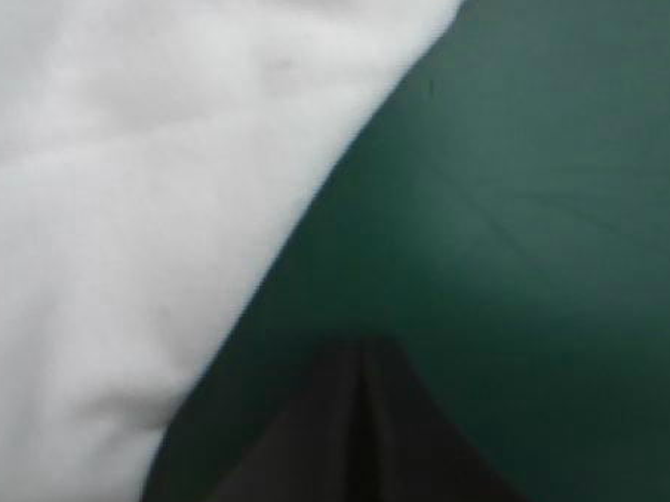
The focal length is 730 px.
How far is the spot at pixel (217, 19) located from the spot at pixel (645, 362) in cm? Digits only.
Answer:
8.9
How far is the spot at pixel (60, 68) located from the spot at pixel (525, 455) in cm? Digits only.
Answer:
9.8
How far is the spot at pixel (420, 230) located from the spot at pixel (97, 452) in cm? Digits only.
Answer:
6.2
